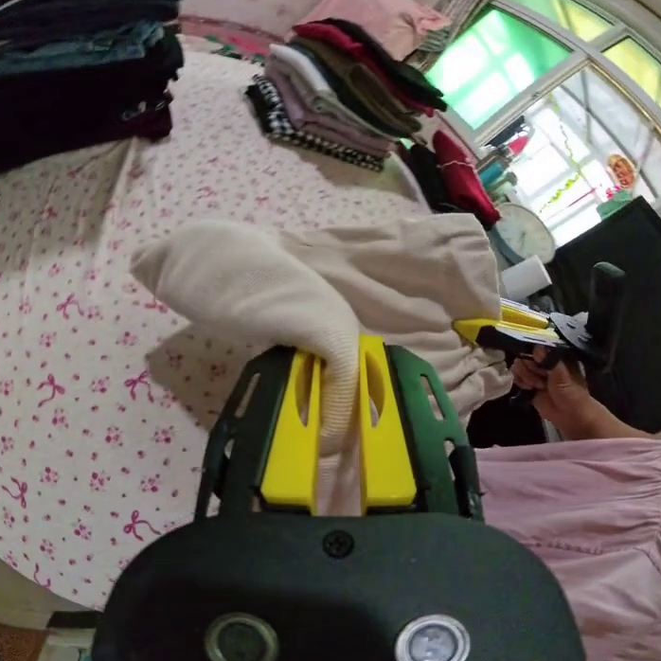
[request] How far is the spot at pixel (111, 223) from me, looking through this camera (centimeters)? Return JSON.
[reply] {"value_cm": 26}
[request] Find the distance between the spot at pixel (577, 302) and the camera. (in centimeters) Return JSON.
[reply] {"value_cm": 88}
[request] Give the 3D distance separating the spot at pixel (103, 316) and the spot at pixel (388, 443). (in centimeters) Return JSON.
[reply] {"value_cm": 30}
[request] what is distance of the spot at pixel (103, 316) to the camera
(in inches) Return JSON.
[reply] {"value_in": 9}
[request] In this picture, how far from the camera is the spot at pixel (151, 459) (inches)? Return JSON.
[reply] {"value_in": 8}
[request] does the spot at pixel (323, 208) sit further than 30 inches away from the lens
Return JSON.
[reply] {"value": false}
